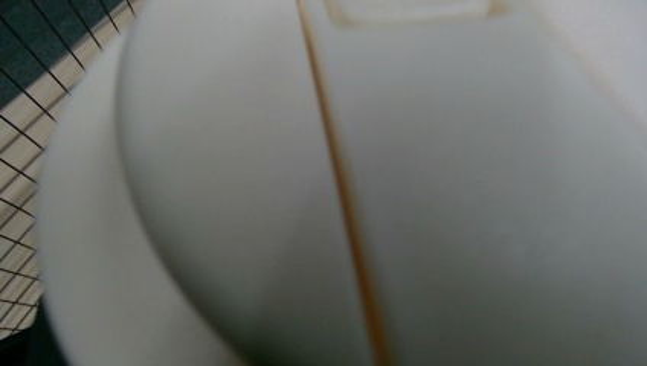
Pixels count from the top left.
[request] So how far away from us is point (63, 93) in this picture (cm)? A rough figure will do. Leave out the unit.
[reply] 27
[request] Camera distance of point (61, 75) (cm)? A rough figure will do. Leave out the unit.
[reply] 28
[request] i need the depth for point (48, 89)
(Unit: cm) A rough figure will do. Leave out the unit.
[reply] 27
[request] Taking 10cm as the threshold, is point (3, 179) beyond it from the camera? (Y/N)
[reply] Y.
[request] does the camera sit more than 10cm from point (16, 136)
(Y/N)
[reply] Y.
